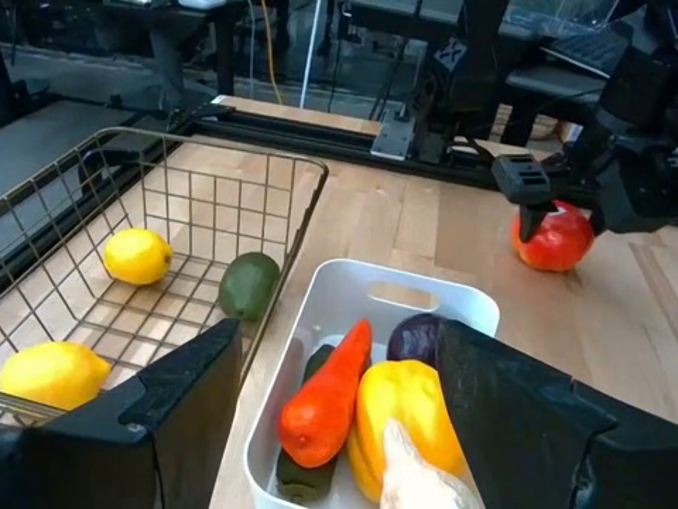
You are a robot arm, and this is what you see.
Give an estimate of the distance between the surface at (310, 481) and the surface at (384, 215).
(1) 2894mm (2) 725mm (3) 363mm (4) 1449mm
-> 3
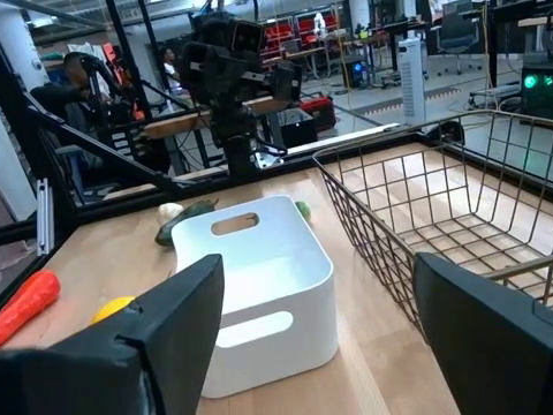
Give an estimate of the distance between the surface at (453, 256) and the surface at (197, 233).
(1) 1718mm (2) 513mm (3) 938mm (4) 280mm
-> 4
